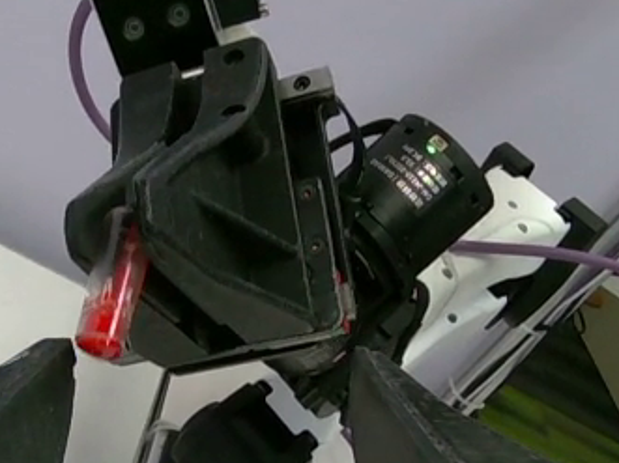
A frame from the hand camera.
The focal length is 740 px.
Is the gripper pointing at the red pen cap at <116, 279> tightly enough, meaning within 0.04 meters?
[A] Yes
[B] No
[A]
